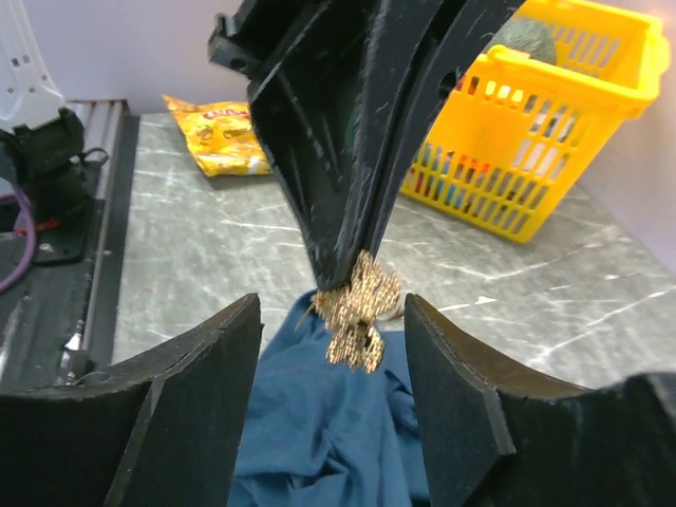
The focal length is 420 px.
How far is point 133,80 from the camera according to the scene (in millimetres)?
726

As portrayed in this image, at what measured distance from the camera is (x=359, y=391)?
311 millimetres

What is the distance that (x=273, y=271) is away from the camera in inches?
19.96

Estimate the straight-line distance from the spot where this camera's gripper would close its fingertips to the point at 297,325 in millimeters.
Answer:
262

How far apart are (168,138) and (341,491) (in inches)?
24.33

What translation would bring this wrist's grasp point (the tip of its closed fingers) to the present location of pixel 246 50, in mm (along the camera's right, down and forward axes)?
(-32, -94, 6)

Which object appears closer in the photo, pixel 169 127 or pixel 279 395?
pixel 279 395

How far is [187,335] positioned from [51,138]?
46.5 centimetres

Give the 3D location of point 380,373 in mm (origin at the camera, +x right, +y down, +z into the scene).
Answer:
(27, 95, 324)

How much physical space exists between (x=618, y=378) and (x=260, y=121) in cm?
47.7

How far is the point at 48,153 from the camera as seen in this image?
45.0cm

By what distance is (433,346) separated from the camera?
9.6 cm

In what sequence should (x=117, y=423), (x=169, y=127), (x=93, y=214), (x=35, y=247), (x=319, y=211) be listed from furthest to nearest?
(x=169, y=127)
(x=93, y=214)
(x=35, y=247)
(x=319, y=211)
(x=117, y=423)

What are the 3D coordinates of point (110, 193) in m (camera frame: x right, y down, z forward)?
(-0.331, -0.081, 0.579)

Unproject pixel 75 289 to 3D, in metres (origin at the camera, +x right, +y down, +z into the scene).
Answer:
(-0.303, 0.043, 0.461)

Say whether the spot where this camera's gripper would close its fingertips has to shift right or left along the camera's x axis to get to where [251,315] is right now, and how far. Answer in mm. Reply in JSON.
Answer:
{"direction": "left", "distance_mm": 24}

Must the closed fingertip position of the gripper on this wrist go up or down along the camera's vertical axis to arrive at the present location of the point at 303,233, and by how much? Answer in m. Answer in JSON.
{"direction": "up", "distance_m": 0.025}

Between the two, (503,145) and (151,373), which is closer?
(151,373)

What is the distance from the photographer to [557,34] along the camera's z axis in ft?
2.056

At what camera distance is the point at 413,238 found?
1.878 ft

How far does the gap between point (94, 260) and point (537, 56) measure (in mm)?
628

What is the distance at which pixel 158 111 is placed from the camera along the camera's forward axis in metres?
0.773

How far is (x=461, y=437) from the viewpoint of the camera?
74 millimetres

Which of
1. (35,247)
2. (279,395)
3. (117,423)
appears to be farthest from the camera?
(35,247)

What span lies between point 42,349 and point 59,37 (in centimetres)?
52.5

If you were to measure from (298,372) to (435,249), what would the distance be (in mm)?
320

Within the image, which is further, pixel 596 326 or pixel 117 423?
pixel 596 326
